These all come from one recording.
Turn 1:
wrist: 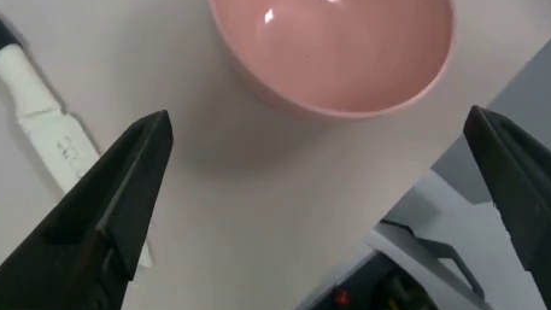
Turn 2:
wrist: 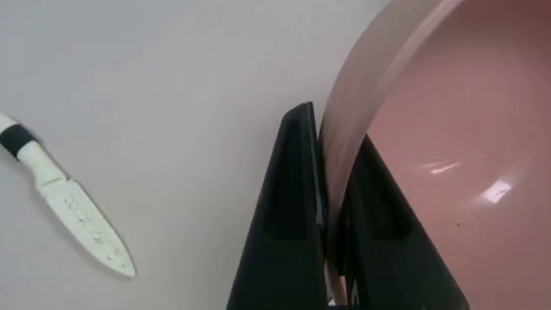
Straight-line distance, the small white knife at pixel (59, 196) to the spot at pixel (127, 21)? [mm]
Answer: 241 millimetres
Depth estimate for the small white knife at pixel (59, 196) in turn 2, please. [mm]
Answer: 331 millimetres
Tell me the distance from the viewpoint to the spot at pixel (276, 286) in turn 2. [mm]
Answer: 67 millimetres
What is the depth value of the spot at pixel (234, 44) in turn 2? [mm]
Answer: 476 millimetres
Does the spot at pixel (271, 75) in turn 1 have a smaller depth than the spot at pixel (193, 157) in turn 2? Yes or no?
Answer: yes
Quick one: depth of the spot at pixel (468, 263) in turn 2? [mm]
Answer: 153 millimetres
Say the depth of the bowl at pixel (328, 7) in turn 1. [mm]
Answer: 286 millimetres
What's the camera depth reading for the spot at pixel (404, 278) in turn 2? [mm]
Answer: 68 millimetres
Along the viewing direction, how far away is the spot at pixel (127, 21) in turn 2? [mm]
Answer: 473 millimetres
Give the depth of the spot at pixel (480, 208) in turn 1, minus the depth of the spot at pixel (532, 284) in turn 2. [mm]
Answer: 948 millimetres
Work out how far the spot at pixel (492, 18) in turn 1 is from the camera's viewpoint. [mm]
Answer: 344 millimetres
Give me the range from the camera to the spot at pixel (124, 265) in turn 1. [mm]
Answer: 92 millimetres
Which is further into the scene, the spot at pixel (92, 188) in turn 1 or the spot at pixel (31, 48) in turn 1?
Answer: the spot at pixel (31, 48) in turn 1
